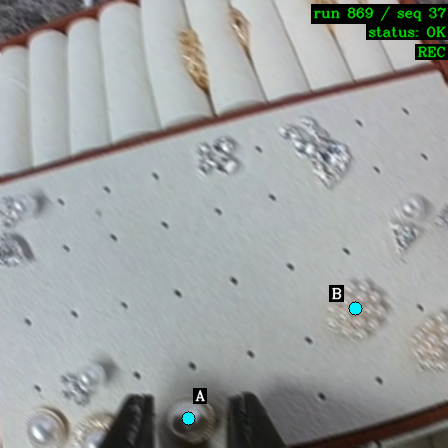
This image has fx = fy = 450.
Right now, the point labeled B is 1.8 inches from the gripper tips.
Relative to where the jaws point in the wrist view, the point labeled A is 0.2 inches down.
